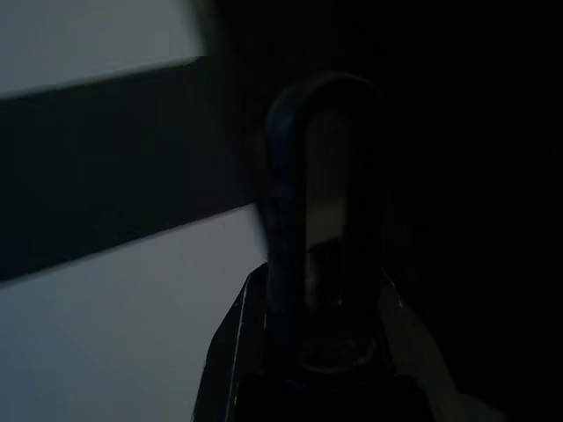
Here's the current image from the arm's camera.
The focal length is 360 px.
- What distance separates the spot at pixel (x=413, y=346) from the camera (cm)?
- Depth: 7.0 cm.
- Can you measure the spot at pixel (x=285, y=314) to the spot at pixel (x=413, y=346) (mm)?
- About 27 mm apart.
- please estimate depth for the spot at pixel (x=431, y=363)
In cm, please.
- Roughly 6.8 cm.
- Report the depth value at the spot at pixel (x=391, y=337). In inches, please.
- The camera is 2.7 in from the spot at pixel (x=391, y=337).
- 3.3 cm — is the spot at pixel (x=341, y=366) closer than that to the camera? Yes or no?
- No.
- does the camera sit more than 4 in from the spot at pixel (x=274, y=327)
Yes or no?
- No.
